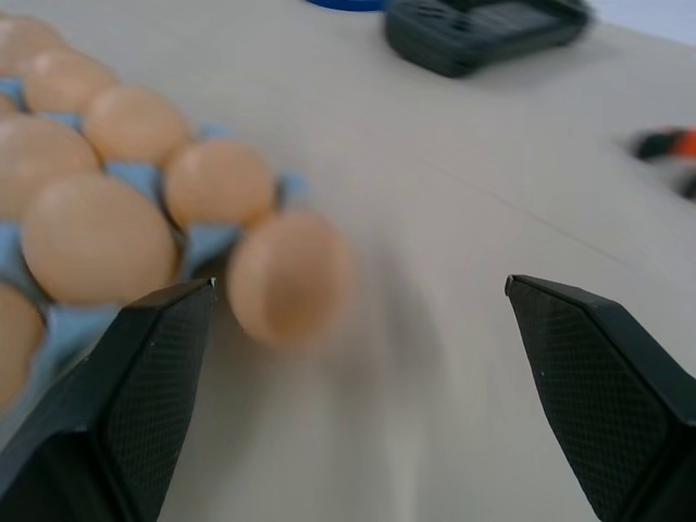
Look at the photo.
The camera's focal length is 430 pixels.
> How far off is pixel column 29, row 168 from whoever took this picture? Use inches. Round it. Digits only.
5
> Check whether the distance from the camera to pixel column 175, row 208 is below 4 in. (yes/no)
No
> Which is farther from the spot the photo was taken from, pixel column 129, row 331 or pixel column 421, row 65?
pixel column 421, row 65
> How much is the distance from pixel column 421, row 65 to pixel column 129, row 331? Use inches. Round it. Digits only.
13
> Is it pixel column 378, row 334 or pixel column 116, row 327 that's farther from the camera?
pixel column 378, row 334
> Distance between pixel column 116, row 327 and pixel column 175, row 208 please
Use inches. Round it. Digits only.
3
